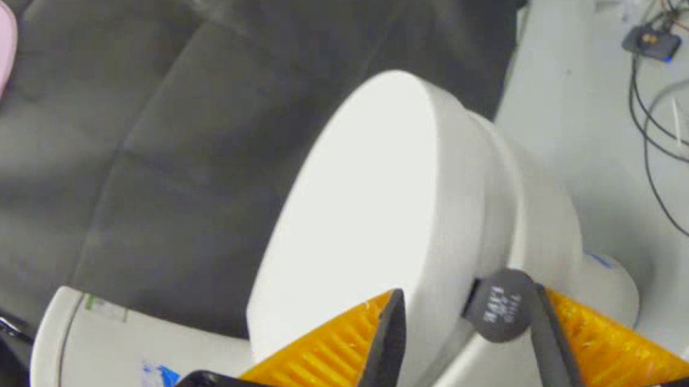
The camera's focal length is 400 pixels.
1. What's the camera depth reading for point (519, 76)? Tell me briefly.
The camera is separated from point (519, 76) by 77.3 centimeters.
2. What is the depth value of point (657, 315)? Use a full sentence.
Relative to the camera, point (657, 315) sits at a depth of 34.3 centimeters.
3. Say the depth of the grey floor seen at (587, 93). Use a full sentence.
Measured from the camera, the grey floor seen at (587, 93) is 57.2 centimeters away.
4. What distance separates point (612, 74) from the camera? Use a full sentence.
The distance between the camera and point (612, 74) comes out to 52.9 centimeters.
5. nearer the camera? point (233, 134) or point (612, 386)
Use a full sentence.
Point (233, 134) and point (612, 386) differ in depth, and the closer of them is point (612, 386).
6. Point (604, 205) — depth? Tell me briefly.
Point (604, 205) is at a depth of 47.7 centimeters.
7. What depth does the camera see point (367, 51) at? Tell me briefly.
Measured from the camera, point (367, 51) is 75.6 centimeters away.
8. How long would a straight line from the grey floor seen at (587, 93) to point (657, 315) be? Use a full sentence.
The straight-line distance between the grey floor seen at (587, 93) and point (657, 315) is 45.1 centimeters.
